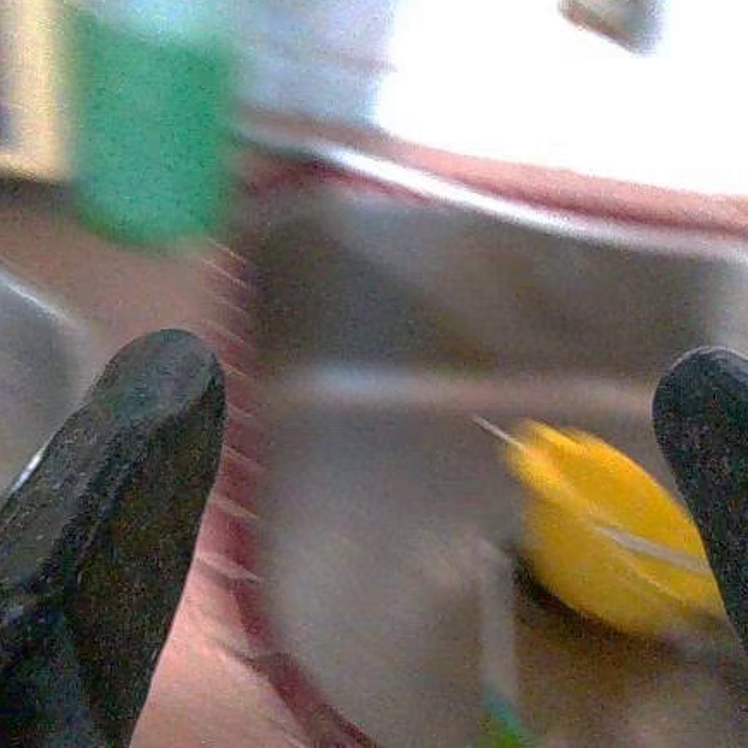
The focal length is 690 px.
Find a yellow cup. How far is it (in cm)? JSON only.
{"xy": [600, 524], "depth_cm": 35.0}
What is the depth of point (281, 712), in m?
0.144
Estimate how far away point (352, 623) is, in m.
0.326
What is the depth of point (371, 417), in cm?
43.6
